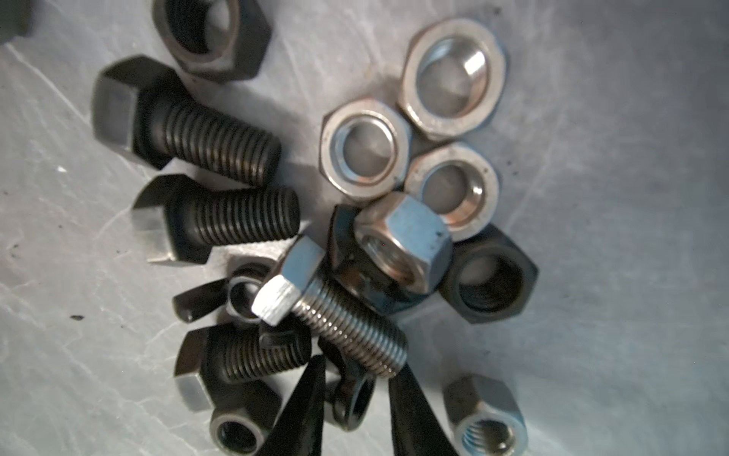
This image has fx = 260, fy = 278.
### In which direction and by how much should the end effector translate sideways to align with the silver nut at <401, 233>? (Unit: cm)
Right 1.1 cm

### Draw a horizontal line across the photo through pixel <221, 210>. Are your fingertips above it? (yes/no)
No

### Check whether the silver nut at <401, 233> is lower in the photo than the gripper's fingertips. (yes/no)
No

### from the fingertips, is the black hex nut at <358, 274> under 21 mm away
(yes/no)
No

